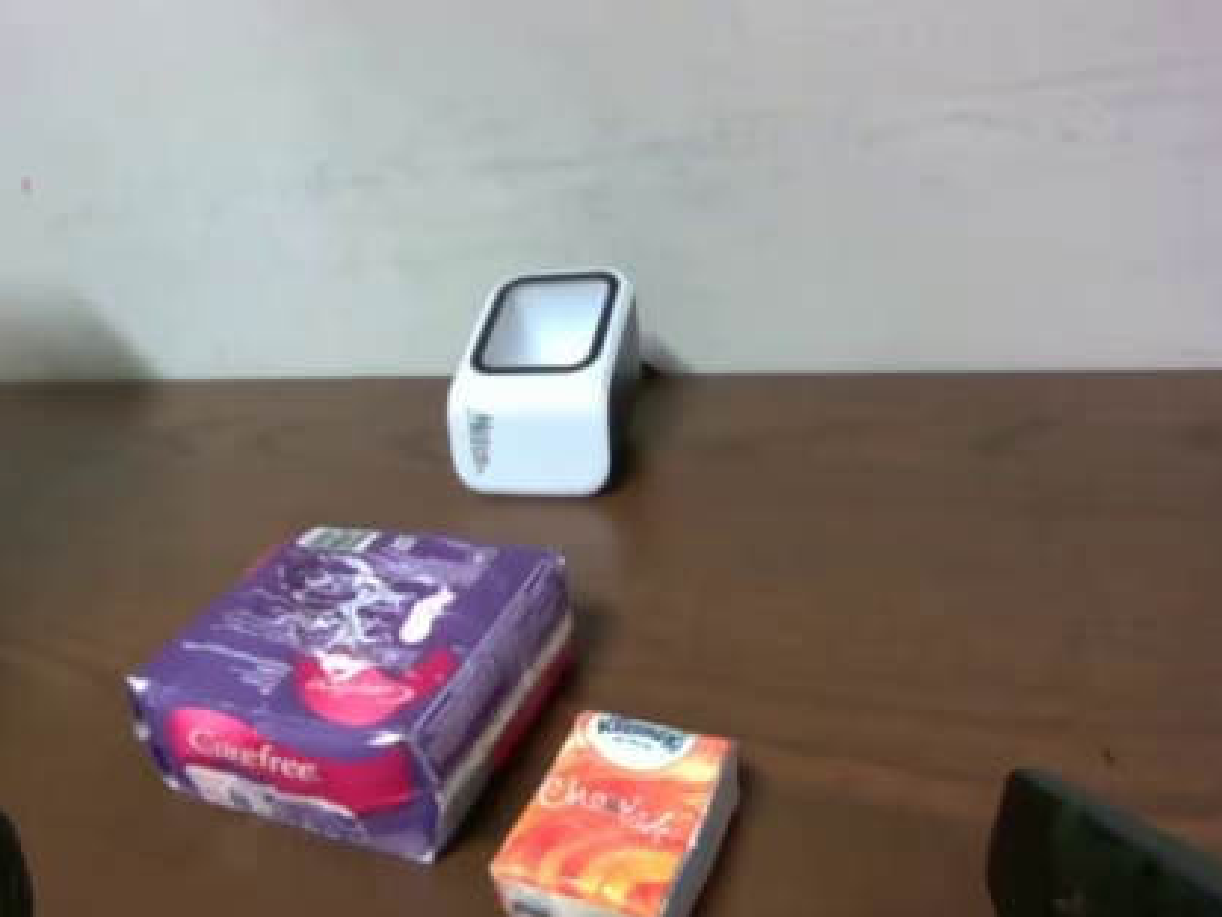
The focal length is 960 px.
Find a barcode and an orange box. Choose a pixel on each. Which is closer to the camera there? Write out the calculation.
Barcode: at (326, 536), depth ≈ 39.8 cm
Orange box: at (602, 862), depth ≈ 27.0 cm
Depths: 27.0 < 39.8
Closer: orange box
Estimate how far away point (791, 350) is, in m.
0.594
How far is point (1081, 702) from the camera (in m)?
0.324
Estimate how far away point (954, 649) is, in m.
0.358
